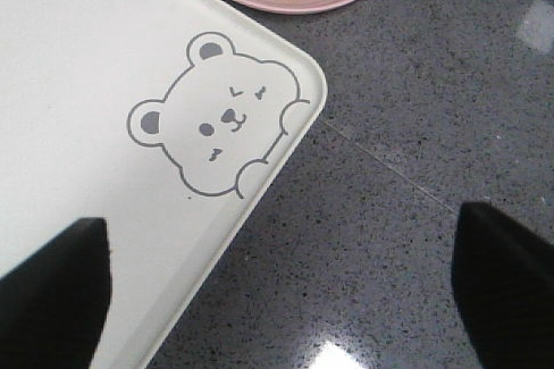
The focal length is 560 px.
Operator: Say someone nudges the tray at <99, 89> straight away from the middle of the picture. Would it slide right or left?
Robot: Left
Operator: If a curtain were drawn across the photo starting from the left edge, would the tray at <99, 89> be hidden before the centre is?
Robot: Yes
